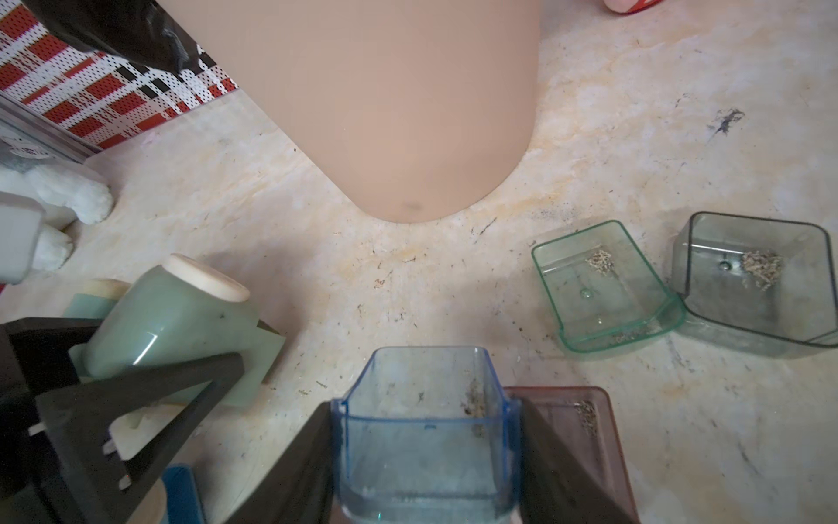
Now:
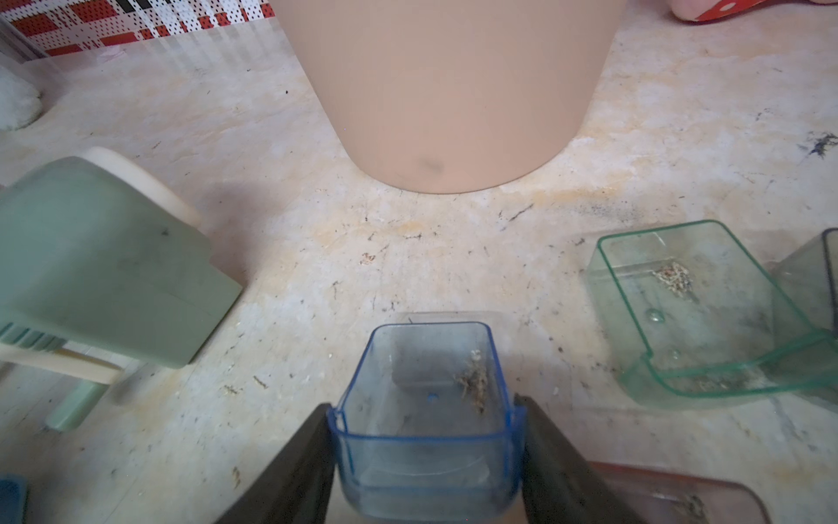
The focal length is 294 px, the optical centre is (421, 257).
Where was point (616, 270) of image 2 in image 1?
[559, 262]
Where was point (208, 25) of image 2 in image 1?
[218, 92]
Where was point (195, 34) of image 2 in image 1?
[210, 105]
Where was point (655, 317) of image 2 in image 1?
[587, 294]
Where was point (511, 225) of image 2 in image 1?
[481, 238]
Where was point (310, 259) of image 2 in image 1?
[339, 290]
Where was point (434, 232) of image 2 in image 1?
[425, 254]
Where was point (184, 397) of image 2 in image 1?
[274, 402]
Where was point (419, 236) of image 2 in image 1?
[414, 259]
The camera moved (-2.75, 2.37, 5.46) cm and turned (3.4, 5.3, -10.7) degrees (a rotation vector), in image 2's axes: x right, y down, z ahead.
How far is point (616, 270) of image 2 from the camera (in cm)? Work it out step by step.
Match in image 1: (559, 262)
Lens distortion: small
Corrected for the turn = (559, 262) rotated by (-3.4, -5.3, 10.7) degrees = (523, 301)
Disparity in x = 523 - 616 = -93 px
Pixels from centre = 523 - 421 = 102 px
Depth = (focal length * move right - pixels from centre * move ahead) / disparity = (294 * (-2.75) - 102 * 5.46) / (-93) = (-808.5 - 556.92) / (-93) = -1365.42 / (-93) = 14.7 cm
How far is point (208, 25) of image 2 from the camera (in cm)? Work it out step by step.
Match in image 1: (218, 92)
Lens distortion: small, but non-square pixels can throw off triangulation
Depth ~ 47.2 cm
